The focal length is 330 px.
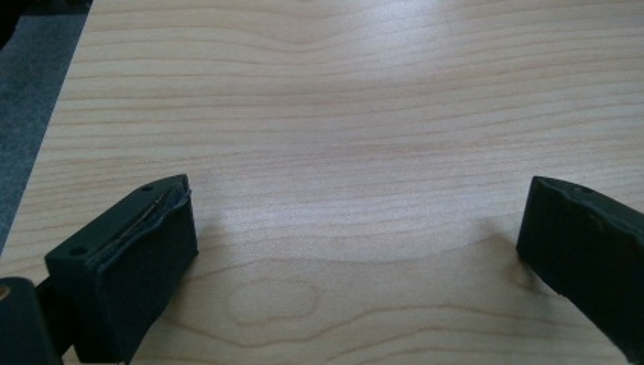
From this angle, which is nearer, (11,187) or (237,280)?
(237,280)

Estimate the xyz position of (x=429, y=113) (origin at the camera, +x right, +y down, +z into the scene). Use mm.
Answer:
(38, -24, 116)

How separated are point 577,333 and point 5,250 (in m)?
0.162

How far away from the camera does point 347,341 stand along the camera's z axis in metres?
0.086

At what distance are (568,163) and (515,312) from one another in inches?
2.11

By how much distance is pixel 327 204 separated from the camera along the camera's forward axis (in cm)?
10.2

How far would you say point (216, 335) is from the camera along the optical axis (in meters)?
0.087

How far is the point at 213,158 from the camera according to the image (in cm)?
11.0

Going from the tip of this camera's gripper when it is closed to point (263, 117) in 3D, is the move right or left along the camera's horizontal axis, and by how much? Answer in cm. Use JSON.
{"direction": "left", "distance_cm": 3.0}

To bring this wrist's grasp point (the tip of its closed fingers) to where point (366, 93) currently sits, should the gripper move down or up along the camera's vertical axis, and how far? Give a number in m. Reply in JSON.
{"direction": "up", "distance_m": 0.034}

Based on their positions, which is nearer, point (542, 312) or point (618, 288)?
point (618, 288)

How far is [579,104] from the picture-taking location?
116mm

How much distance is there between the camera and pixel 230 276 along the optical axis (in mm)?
94

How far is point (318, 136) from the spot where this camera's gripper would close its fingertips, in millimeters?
21

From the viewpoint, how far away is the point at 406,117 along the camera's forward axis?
11.5cm

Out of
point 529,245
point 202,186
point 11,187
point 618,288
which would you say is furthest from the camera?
point 11,187

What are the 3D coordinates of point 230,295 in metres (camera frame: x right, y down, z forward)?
(-0.026, 0.031, 0.091)

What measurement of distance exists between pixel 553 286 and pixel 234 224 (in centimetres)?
8.4

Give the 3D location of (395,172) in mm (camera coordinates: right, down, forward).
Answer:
(24, -3, 106)

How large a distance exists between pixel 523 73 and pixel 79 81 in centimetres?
16.8

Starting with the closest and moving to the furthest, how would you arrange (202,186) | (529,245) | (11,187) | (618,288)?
(618,288) → (529,245) → (202,186) → (11,187)

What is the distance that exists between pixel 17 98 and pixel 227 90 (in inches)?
42.33

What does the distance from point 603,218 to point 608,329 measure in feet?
0.070

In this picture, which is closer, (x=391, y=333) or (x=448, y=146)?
(x=391, y=333)

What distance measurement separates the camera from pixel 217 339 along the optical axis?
0.087 metres

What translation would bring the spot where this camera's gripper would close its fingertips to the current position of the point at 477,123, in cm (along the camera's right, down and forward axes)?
(4.4, -2.2, 0.2)

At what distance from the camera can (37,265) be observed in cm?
9.0
